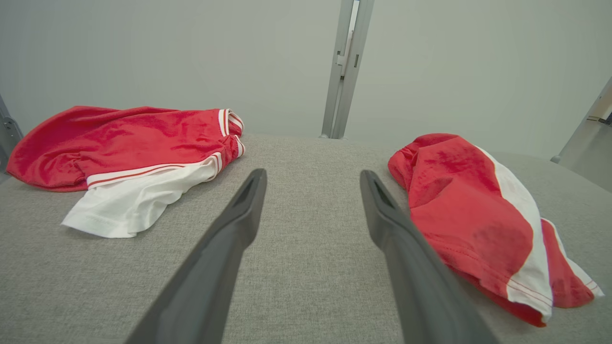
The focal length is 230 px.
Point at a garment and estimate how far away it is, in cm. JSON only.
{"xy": [475, 213], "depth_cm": 18.5}
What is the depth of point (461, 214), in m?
0.18
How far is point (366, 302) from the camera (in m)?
0.19
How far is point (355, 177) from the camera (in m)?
0.34
